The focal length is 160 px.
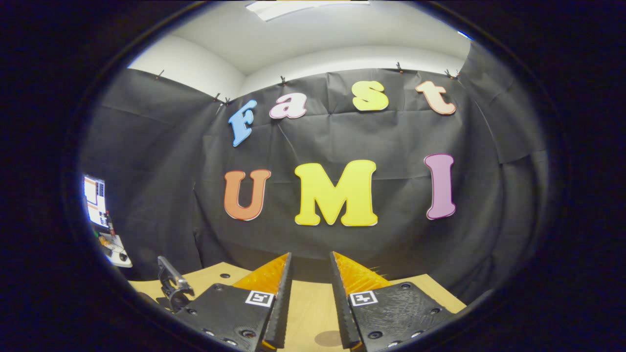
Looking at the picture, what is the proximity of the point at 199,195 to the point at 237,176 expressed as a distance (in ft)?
1.163

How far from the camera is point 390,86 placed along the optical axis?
65.5 centimetres

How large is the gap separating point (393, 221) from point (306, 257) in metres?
0.399

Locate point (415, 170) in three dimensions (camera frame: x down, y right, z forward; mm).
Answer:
(-44, 408, 547)

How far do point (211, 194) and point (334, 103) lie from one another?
0.929 meters

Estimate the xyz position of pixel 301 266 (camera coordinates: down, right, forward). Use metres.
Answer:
(0.436, -0.066, 0.599)

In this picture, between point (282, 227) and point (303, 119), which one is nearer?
point (282, 227)

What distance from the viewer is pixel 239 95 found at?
1.530m

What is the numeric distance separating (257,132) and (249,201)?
450mm

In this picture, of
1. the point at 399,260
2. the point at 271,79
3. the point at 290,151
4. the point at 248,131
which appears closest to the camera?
the point at 399,260

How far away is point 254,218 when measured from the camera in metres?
0.710

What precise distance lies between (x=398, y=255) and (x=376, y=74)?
43.50 inches

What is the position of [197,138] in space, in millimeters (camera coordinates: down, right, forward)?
(-343, -853, 851)

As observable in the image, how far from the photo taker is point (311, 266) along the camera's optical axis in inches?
23.13

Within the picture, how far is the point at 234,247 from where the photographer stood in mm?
696

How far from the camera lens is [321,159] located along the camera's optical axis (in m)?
0.686

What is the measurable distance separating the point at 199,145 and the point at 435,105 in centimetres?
152.2

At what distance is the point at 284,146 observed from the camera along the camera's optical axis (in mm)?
759

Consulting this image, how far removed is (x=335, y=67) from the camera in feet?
3.859

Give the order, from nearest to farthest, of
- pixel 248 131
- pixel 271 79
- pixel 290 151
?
pixel 290 151, pixel 248 131, pixel 271 79

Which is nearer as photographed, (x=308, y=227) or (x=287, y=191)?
(x=308, y=227)

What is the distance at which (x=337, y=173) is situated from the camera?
65.1 cm

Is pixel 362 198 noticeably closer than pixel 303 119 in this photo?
Yes
